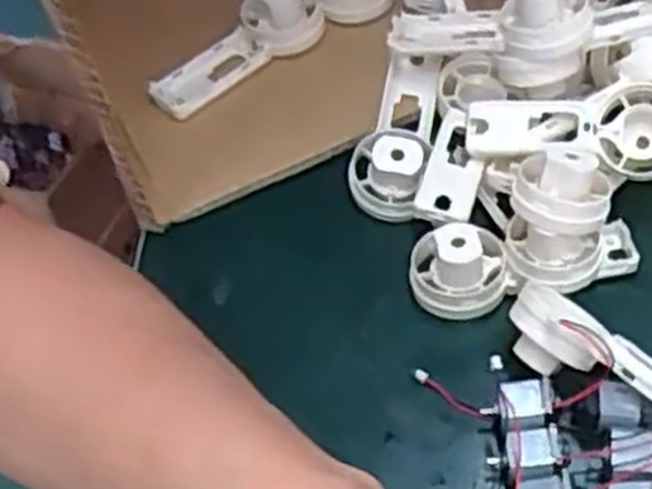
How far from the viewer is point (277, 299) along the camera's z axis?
0.43 metres

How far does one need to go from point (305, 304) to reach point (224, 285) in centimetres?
3.6

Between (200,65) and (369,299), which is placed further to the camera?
(200,65)

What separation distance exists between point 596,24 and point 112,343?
245 mm

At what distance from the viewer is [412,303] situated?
41.0cm

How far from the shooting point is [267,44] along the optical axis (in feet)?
1.62

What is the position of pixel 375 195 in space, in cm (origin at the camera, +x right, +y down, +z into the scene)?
(2.2, -2.1, 43.5)

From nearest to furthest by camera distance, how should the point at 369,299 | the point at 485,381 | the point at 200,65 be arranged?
1. the point at 485,381
2. the point at 369,299
3. the point at 200,65

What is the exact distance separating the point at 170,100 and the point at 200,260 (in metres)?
0.09

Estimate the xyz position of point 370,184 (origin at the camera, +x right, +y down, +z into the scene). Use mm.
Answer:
(20, -26, 435)

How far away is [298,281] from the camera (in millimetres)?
430

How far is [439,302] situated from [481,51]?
0.12 metres

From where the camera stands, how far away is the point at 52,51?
1.23 metres

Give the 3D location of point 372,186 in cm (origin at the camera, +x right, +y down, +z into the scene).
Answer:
(2.1, -2.5, 43.5)

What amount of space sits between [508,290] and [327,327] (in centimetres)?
7.5

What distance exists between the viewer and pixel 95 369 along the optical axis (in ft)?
1.04

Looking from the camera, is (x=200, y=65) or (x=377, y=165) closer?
(x=377, y=165)

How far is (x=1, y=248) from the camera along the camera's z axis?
0.37 meters

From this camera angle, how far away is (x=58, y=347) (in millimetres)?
329

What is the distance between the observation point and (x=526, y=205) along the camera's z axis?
1.268ft

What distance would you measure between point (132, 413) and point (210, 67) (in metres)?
0.25

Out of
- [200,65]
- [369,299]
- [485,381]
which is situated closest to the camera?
[485,381]
